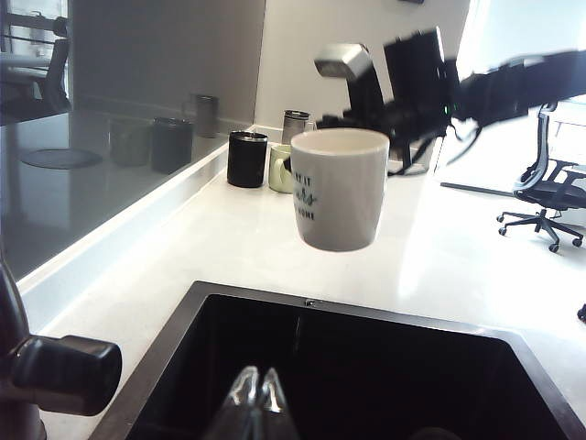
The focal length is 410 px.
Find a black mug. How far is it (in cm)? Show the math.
Pixel: (247, 150)
Endpoints: (243, 187), (249, 132)
Size in the image = sqrt((249 - 243)^2 + (187 - 132)^2) = 55 px
Physical size ≈ 12.0 cm
Distance from the camera = focal length * physical size / size in the image = 410 * 12.0 / 55 = 89.5 cm
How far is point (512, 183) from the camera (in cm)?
353.8
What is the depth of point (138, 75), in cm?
55.1
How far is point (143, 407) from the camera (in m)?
0.324
